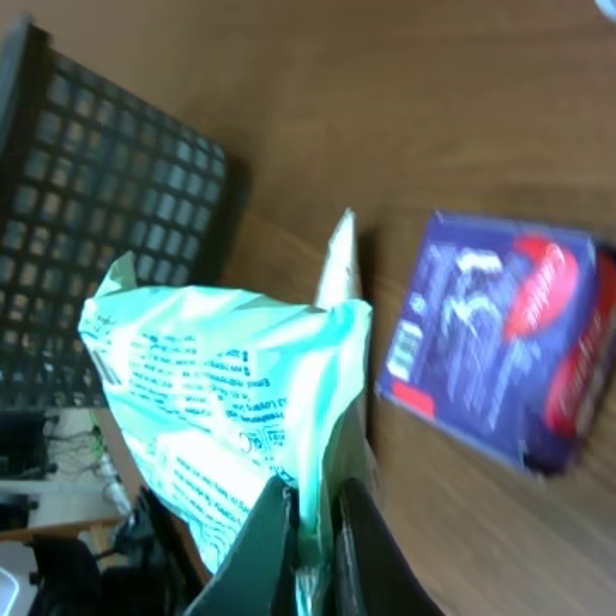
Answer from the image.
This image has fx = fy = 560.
### Imagine someone sliding the purple packet over to the grey plastic grid-walled basket near 117,185. Right or left, in the image?
Left

### The grey plastic grid-walled basket near 117,185 is where the purple packet needs to go. Does it have to move closer to the camera or farther from the camera?
Farther

### if the fingers only open to 300 mm, is the purple packet too wide for them?
No

### is the purple packet down or up from the grey plastic grid-walled basket near 117,185 in the frame
Down

